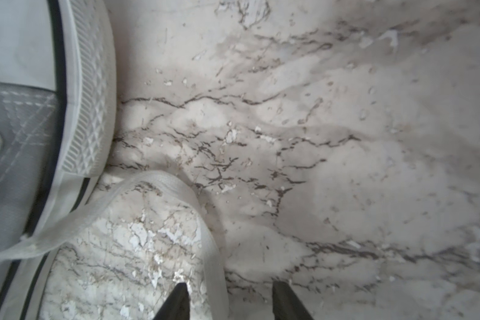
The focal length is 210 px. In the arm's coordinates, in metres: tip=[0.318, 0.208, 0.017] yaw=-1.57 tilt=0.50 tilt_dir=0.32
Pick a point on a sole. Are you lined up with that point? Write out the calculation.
Sole: pixel (82, 16)
Where the gripper would land: (230, 284)
Error right in the picture ≈ -0.058 m
Error up in the picture ≈ 0.112 m
Picture right, in the arm's axes = (cos(yaw), sin(yaw)) = (cos(-1.57), sin(-1.57)) = (0.001, -1.000)
Picture up, in the arm's axes = (-sin(yaw), cos(yaw)) = (1.000, 0.001)
Move = error right × picture right + error up × picture up = -0.058 × (0.001, -1.000) + 0.112 × (1.000, 0.001) = (0.112, 0.058) m
Target = tip + move = (0.318, 0.208) + (0.112, 0.058) = (0.430, 0.266) m
Distance to move = √(0.112² + 0.058²) = 0.126 m
Lined up (within 0.02 m)? 0.126 ≥ 0.02, so no
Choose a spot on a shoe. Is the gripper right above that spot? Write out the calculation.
Shoe: pixel (23, 78)
Where the gripper would land: (230, 284)
Error right in the picture ≈ -0.074 m
Error up in the picture ≈ 0.085 m
Picture right, in the arm's axes = (cos(yaw), sin(yaw)) = (cos(-1.57), sin(-1.57)) = (0.001, -1.000)
Picture up, in the arm's axes = (-sin(yaw), cos(yaw)) = (1.000, 0.001)
Move = error right × picture right + error up × picture up = -0.074 × (0.001, -1.000) + 0.085 × (1.000, 0.001) = (0.085, 0.074) m
Target = tip + move = (0.318, 0.208) + (0.085, 0.074) = (0.403, 0.282) m
Distance to move = √(0.085² + 0.074²) = 0.113 m
Lined up (within 0.02 m)? 0.113 ≥ 0.02, so no
